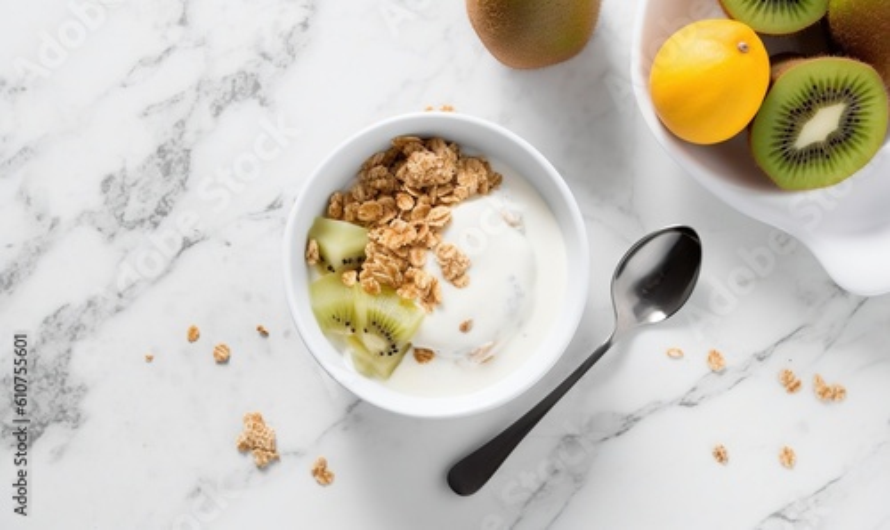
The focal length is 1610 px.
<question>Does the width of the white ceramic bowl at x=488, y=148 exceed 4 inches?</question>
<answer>yes</answer>
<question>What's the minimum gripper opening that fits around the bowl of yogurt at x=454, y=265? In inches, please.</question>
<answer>5.0 inches</answer>
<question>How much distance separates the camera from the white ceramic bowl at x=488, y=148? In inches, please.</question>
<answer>26.8 inches</answer>
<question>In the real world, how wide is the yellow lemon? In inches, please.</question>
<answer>2.0 inches</answer>
